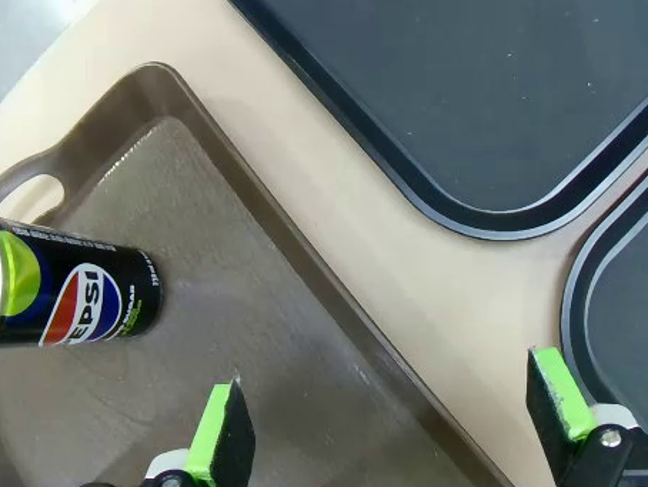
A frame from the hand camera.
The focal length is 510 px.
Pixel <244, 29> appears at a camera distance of 27.2 centimeters.
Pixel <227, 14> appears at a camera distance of 27.6 centimeters.
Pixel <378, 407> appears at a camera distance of 23.7 centimeters.
